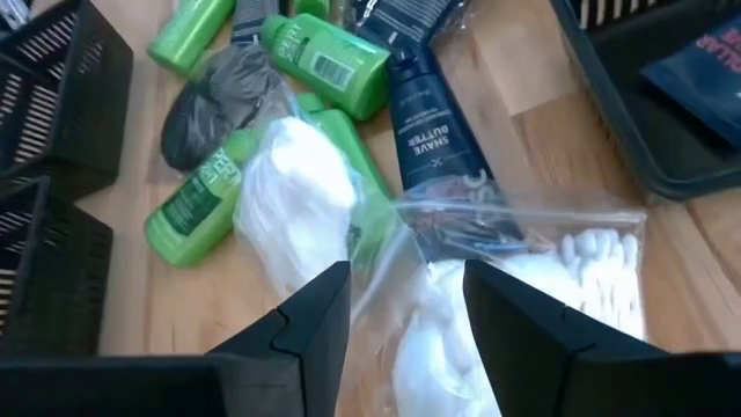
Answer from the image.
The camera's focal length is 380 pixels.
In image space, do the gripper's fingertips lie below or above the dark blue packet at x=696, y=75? below
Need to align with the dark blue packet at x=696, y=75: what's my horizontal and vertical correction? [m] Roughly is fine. 0.11 metres to the right, 0.05 metres up
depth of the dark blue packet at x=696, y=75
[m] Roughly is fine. ~0.15 metres
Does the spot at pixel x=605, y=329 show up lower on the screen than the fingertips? yes
